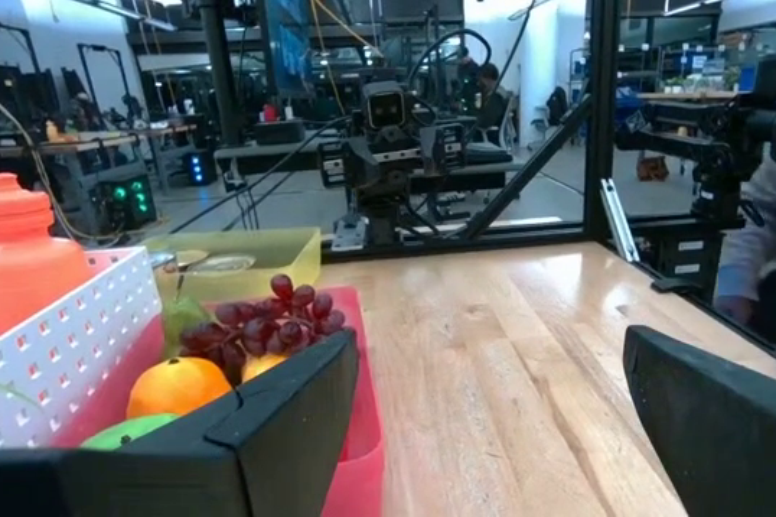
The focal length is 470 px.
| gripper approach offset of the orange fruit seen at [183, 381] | 7 inches. |
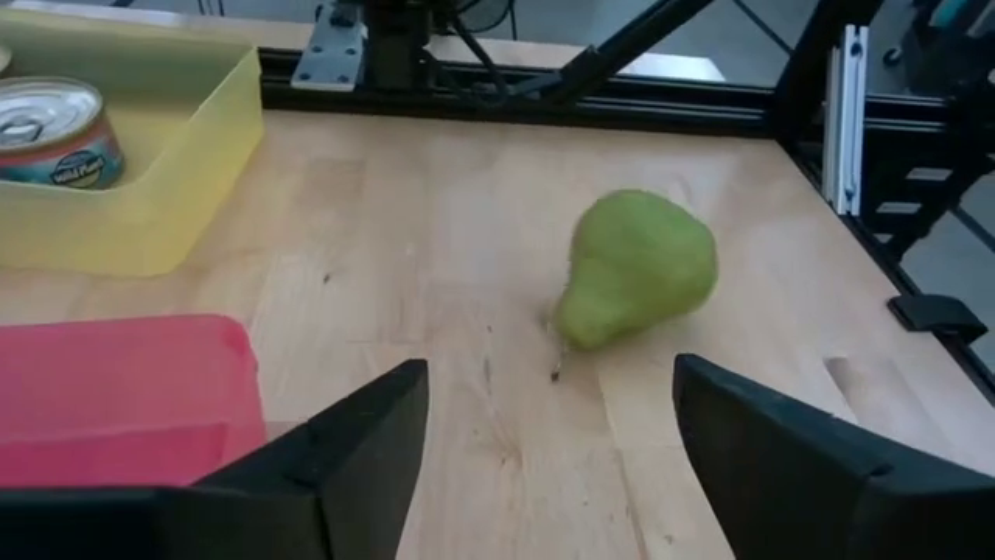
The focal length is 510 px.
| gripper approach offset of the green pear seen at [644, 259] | 6 inches. |
